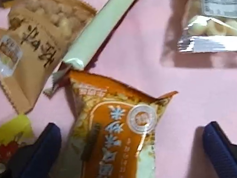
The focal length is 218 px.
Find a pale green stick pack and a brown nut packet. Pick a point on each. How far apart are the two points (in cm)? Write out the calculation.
Pale green stick pack: pixel (109, 20), depth ≈ 13.4 cm
Brown nut packet: pixel (35, 36), depth ≈ 12.2 cm
Gap across the image ≈ 4.6 cm
Depth gap = 13.4 - 12.2 = 1.2 cm
Total distance = √(gap across the image² + depth gap²) = √(4.6² + 1.2²) = 4.8 cm
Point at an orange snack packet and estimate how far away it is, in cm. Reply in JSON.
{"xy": [116, 150], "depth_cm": 9.8}
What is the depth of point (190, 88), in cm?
13.4
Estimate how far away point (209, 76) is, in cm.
13.9
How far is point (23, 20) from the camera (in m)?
0.121
